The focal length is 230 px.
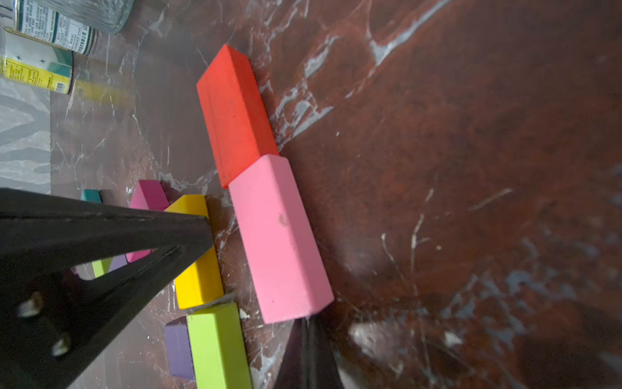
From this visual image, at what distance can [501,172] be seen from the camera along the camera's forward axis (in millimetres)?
64

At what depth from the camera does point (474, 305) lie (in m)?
0.067

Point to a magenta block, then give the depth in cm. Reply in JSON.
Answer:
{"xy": [148, 196], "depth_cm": 16.7}

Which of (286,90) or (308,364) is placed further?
(286,90)

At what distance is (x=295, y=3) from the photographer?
0.338ft

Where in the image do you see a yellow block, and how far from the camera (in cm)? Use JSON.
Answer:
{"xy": [196, 279], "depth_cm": 12.5}

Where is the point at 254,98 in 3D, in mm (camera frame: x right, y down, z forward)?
(-27, -43, 108)

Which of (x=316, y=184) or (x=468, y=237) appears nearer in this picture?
(x=468, y=237)

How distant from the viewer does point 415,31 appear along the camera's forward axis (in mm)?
75

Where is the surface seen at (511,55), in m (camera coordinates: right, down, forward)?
(0.054, -0.035, 0.062)

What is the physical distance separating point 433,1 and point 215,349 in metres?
0.161

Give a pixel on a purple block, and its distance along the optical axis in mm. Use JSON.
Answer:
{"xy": [178, 351], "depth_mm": 135}

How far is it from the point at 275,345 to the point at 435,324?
7.5cm

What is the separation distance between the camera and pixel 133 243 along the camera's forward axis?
0.094m

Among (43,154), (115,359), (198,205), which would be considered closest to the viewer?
(198,205)

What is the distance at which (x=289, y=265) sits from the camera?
0.087 meters

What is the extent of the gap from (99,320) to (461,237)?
14.6 cm

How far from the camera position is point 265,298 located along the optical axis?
94 millimetres

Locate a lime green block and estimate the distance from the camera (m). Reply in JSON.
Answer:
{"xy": [217, 347], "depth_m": 0.114}

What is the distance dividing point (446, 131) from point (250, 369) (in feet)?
0.454

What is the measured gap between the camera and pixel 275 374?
11.2 cm
